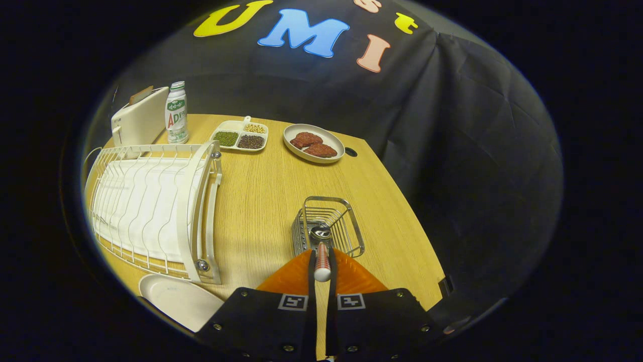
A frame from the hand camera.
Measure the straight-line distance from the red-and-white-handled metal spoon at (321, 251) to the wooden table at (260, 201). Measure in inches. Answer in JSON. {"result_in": 8.6}
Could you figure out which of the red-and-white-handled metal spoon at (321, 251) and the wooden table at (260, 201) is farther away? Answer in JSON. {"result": "wooden table"}
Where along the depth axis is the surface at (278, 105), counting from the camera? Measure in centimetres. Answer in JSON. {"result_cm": 60.9}
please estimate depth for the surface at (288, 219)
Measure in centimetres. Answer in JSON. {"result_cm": 30.0}
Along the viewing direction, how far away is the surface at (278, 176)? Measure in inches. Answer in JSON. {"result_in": 14.9}
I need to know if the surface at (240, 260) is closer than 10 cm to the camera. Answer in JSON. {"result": false}
